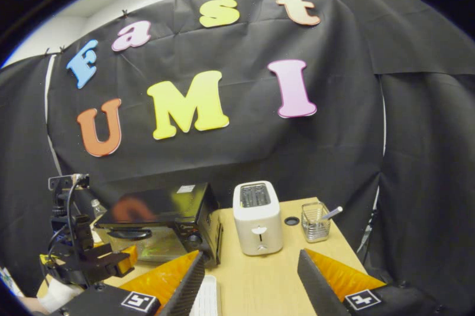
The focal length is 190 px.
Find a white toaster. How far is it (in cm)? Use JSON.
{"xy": [255, 200], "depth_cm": 51.4}
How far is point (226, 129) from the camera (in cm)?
77.3
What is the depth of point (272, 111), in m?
0.74
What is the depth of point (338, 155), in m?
0.79
